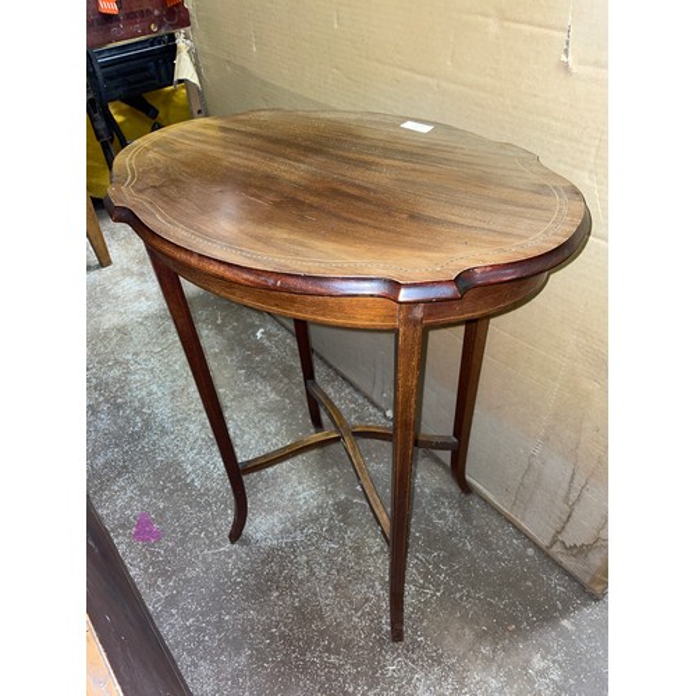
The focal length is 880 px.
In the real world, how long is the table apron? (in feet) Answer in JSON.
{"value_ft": 1.9}
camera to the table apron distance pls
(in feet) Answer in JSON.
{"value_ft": 4.1}
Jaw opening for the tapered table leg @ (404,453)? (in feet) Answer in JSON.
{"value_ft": 0.1}
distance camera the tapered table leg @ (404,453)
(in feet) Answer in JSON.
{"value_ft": 4.7}
